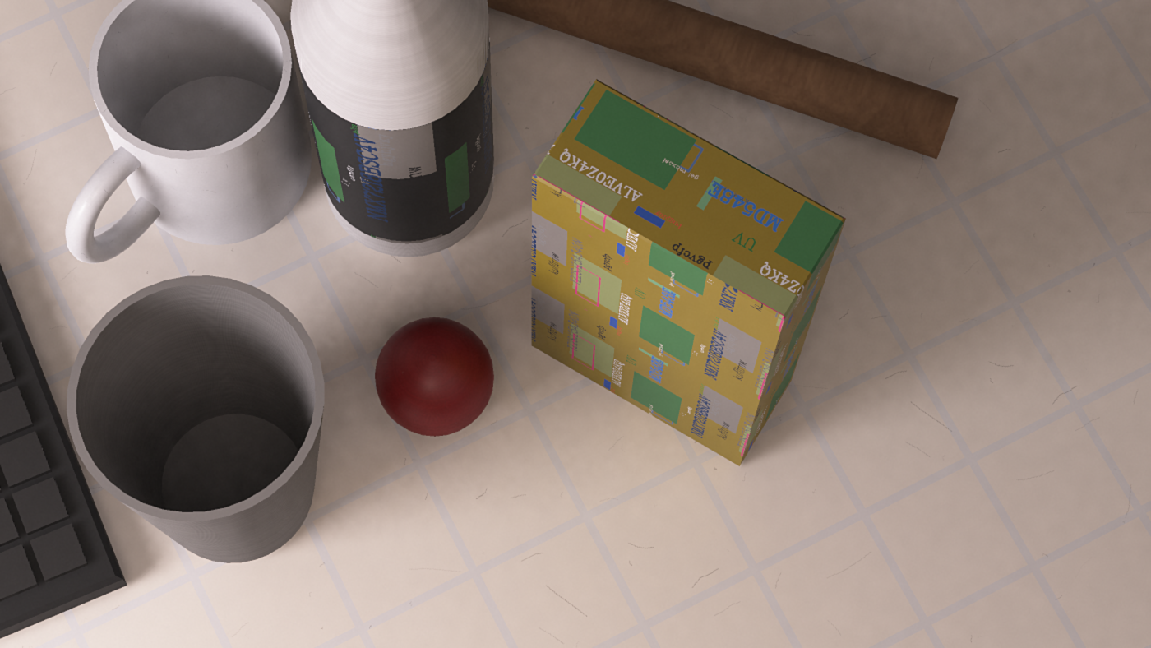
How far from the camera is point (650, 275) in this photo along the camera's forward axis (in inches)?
31.35

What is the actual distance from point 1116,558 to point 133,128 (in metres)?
0.406

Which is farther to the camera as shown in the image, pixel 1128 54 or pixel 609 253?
pixel 1128 54

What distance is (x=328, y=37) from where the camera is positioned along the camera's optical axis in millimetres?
802

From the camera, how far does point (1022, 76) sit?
979 millimetres

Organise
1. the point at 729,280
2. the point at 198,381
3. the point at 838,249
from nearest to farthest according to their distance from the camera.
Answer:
the point at 729,280
the point at 198,381
the point at 838,249

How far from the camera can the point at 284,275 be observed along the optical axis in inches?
37.28

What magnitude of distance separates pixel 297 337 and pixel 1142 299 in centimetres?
33.5

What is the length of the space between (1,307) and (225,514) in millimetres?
176

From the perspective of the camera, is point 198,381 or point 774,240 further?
point 198,381

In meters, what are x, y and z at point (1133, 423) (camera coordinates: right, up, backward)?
(0.210, -0.038, -0.934)

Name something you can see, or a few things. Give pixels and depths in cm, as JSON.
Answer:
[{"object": "cup", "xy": [202, 414], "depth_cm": 91.8}, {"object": "mug", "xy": [190, 104], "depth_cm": 96.5}]

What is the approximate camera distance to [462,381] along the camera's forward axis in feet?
2.931

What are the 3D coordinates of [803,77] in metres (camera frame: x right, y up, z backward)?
(0.088, 0.094, -0.950)

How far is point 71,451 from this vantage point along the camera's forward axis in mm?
911

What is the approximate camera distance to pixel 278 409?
2.974 ft

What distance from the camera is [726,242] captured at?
2.529ft

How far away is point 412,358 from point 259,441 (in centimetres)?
7.3
